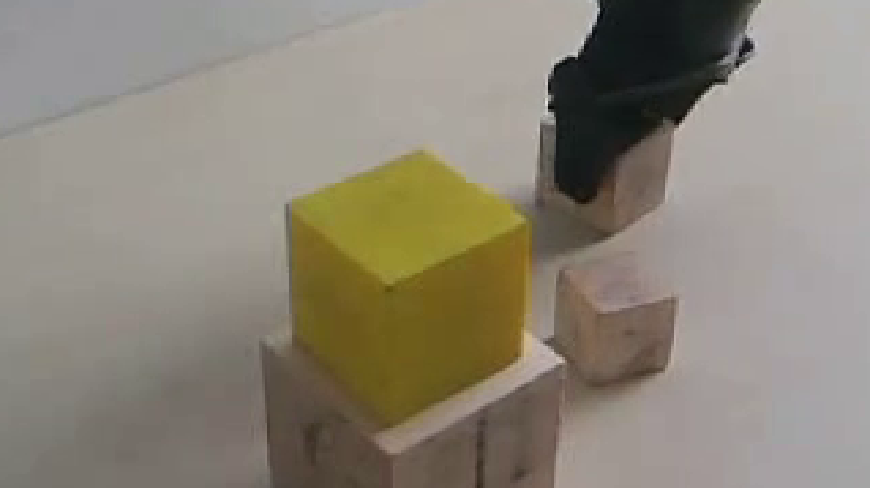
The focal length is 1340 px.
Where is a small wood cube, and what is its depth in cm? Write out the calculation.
Position in the image: (615, 312)
Opposite edges: (616, 254), (616, 380)
Apparent span = 380 - 254 = 126 px
Actual span ~ 5.5 cm
Distance = focal length * actual span / apparent span = 1340 * 5.5 / 126 = 58.5 cm
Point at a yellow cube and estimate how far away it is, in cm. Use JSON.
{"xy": [407, 257], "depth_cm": 42.8}
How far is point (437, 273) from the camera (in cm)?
42.8
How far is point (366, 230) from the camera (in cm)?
44.0
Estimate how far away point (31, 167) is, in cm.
73.5
